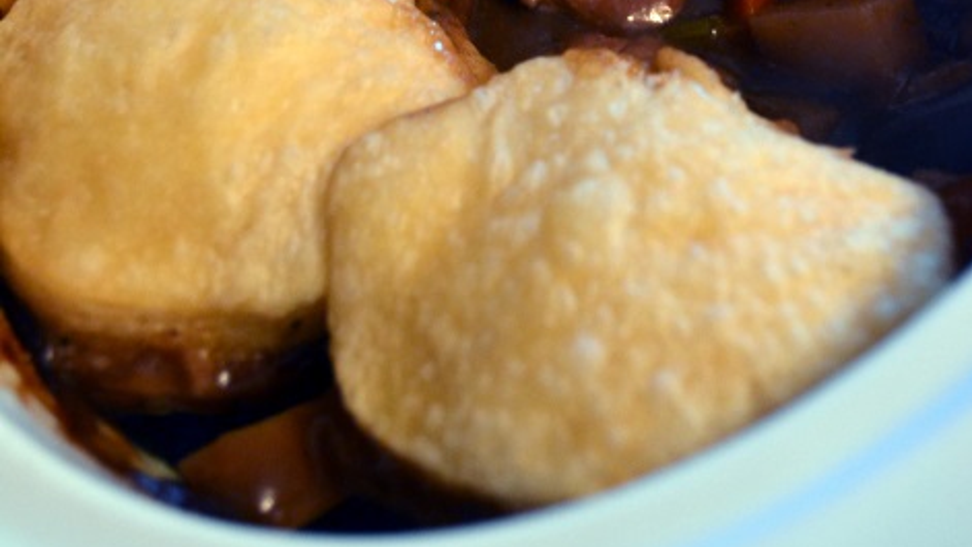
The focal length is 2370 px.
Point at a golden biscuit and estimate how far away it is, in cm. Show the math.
Location: (601, 273)
Endpoints: (335, 310), (948, 230)
Span in pixels = √((948 - 335)² + (310 - 230)²) = 618 px
Real span ≈ 8.0 cm
Distance = focal length · real span / span in pixels = 2370 · 8.0 / 618 = 30.7 cm
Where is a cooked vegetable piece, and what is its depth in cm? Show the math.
Location: (845, 31)
Endpoints: (750, 29), (923, 34)
Span in pixels = √((923 - 750)² + (34 - 29)²) = 173 px
Real span ≈ 2.8 cm
Distance = focal length · real span / span in pixels = 2370 · 2.8 / 173 = 38.4 cm
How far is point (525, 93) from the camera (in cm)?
32.8
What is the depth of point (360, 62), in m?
0.346
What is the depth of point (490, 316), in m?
0.306
